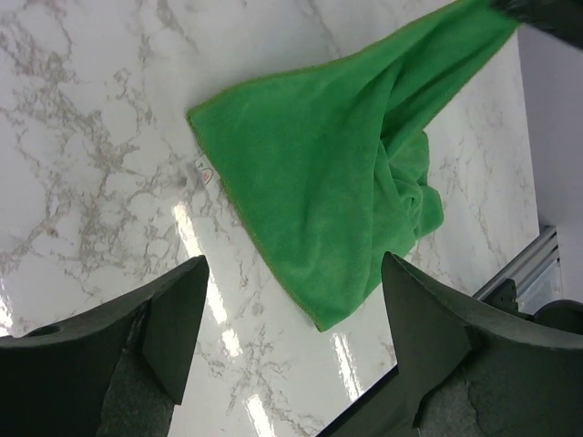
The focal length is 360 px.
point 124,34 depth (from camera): 0.26 m
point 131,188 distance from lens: 0.27 m
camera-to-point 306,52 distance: 0.35 m
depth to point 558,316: 0.47 m
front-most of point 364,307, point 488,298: point 364,307
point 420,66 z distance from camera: 0.30 m
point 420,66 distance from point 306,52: 0.12 m
